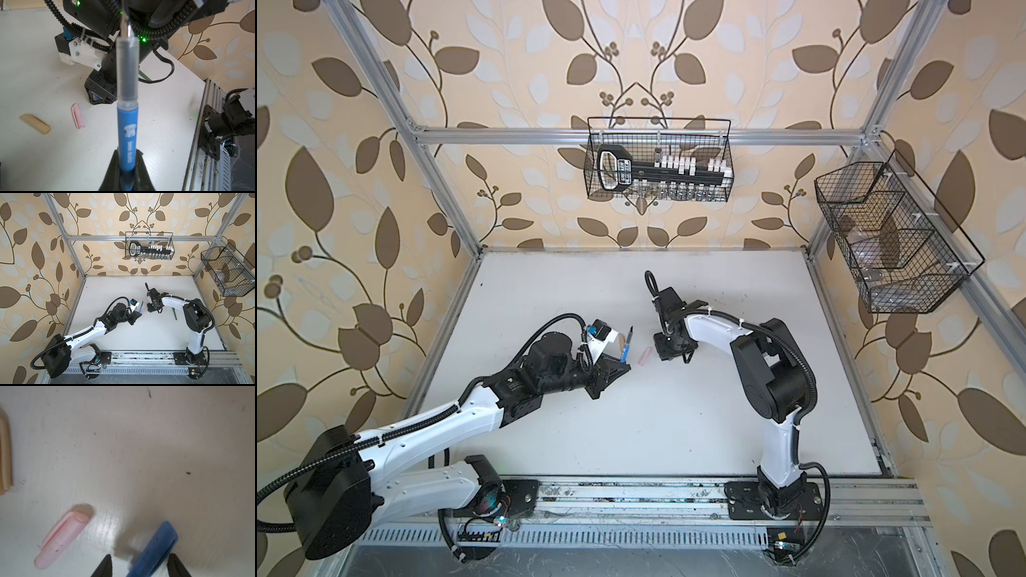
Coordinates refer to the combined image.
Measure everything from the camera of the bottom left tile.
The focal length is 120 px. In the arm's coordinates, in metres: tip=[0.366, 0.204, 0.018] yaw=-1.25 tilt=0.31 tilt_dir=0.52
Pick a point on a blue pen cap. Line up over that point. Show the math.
Blue pen cap: at (150, 555)
Going straight down, the gripper lands at: (139, 561)
Offset right in the image ≈ 0.009 m
Offset up in the image ≈ 0.005 m
Image right, in the arm's axes = (cos(yaw), sin(yaw)) = (cos(-1.25), sin(-1.25)) = (0.315, -0.949)
Image up, in the arm's axes = (-sin(yaw), cos(yaw)) = (0.949, 0.315)
Move = offset right × image right + offset up × image up = 0.009 × (0.315, -0.949) + 0.005 × (0.949, 0.315) = (0.008, -0.007) m
Target = tip + move = (0.366, 0.204) + (0.008, -0.007) = (0.374, 0.197) m
Distance to move = √(0.008² + (-0.007)²) = 0.011 m
Lined up before moving (within 0.02 m)? 0.011 < 0.02, so yes
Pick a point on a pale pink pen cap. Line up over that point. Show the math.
Pale pink pen cap: at (61, 541)
Going straight down, the gripper lands at: (139, 561)
Offset right in the image ≈ -0.059 m
Offset up in the image ≈ 0.014 m
Image right, in the arm's axes = (cos(yaw), sin(yaw)) = (cos(-1.25), sin(-1.25)) = (0.315, -0.949)
Image up, in the arm's axes = (-sin(yaw), cos(yaw)) = (0.949, 0.315)
Move = offset right × image right + offset up × image up = -0.059 × (0.315, -0.949) + 0.014 × (0.949, 0.315) = (-0.005, 0.060) m
Target = tip + move = (0.366, 0.204) + (-0.005, 0.060) = (0.361, 0.264) m
Distance to move = √((-0.005)² + 0.060²) = 0.060 m
Lined up before moving (within 0.02 m)? 0.060 ≥ 0.02, so no
